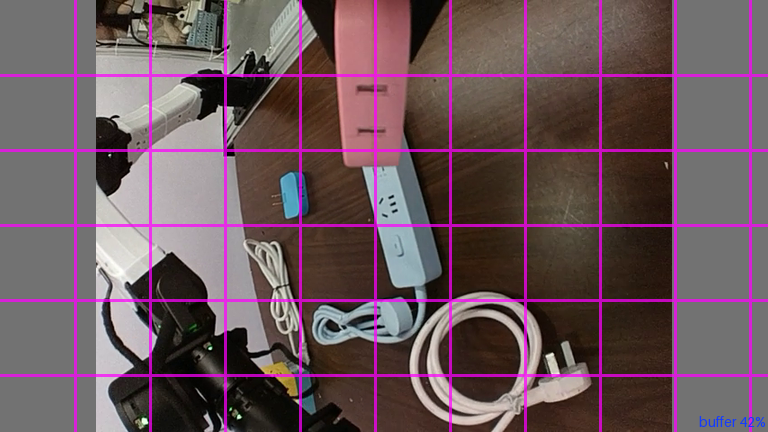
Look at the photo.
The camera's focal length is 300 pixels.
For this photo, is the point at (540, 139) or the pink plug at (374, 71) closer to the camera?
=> The pink plug at (374, 71).
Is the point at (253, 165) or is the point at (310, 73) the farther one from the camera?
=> The point at (253, 165).
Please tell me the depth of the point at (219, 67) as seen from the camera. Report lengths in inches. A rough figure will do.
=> Roughly 29 in.
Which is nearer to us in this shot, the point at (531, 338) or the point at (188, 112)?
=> The point at (531, 338).
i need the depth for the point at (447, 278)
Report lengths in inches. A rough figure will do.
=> Roughly 10 in.
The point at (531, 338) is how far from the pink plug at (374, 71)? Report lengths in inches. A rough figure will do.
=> Roughly 8 in.
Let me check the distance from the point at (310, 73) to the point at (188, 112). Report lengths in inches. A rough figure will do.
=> Roughly 9 in.
